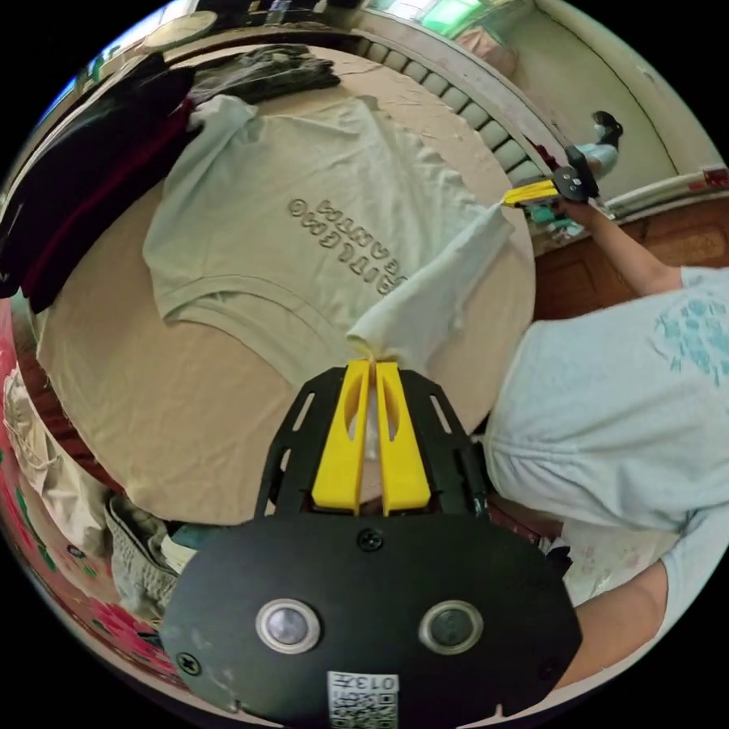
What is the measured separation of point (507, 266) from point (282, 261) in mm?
436

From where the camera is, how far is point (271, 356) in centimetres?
22.6

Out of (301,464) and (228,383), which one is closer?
(301,464)

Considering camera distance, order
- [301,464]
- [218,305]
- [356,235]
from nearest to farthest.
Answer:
[301,464]
[218,305]
[356,235]

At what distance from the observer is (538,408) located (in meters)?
0.288

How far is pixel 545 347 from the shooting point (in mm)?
333

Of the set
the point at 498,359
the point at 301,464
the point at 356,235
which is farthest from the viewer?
the point at 498,359

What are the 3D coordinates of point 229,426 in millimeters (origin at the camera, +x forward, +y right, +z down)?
(207, -139, 63)

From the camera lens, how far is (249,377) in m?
0.218

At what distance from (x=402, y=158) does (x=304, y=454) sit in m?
0.470

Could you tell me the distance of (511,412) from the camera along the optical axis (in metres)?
0.328

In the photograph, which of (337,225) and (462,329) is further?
(462,329)

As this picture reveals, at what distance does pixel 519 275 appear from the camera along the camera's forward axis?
41.4 cm

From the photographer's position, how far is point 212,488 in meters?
0.194

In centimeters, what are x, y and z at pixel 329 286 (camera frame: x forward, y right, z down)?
(25.0, -4.1, -8.9)

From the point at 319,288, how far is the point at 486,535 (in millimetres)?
254

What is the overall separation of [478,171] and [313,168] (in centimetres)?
45.5

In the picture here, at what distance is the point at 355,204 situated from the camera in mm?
267

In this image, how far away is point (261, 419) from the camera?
0.723ft

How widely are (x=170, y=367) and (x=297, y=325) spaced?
0.146m

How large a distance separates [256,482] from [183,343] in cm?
16.5

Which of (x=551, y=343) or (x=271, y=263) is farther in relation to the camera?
(x=551, y=343)

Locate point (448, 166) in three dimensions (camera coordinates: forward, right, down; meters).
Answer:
(0.358, 0.175, -0.427)
